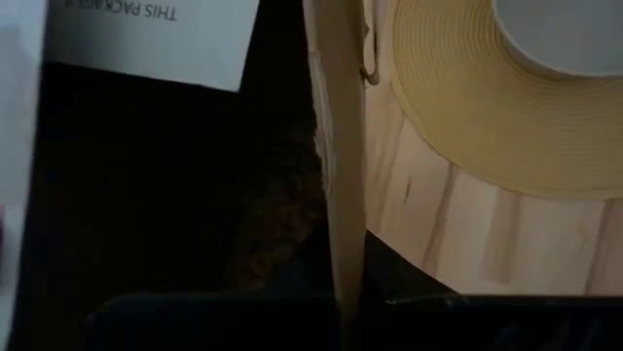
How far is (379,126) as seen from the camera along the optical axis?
373 millimetres

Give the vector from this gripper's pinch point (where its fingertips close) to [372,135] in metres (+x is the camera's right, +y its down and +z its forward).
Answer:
(0.059, -0.070, 0.265)

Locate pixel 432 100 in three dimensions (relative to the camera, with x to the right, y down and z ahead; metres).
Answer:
(0.135, -0.088, 0.357)

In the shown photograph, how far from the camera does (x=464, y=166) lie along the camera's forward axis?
1.123 feet

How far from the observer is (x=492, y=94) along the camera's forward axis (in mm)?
340

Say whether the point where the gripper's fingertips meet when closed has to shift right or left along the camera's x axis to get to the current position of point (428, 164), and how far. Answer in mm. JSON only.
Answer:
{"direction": "right", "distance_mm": 119}

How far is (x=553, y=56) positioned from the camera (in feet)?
1.05

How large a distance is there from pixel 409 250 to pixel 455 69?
20.9cm

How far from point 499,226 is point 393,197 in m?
0.11

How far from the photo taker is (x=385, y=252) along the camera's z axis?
0.08m

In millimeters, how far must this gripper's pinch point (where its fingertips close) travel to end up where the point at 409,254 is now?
270

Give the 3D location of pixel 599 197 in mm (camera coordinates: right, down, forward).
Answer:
(280, 19, 306)

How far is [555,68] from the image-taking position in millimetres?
277

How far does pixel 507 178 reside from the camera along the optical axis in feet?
1.08

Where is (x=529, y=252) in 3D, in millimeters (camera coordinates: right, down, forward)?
(220, 76, 320)

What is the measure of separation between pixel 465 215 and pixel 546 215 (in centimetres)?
7.6

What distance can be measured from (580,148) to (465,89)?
0.13 meters

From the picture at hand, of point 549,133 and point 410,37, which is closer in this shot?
point 549,133

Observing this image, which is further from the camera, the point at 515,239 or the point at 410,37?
the point at 410,37

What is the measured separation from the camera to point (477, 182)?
0.34 m

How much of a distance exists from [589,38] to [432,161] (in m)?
0.19

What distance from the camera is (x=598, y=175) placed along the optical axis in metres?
0.31

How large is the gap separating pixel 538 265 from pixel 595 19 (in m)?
0.25

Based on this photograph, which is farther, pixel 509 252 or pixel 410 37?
pixel 410 37

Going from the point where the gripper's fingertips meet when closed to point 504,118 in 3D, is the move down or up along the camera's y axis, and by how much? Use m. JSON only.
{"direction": "up", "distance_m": 0.083}
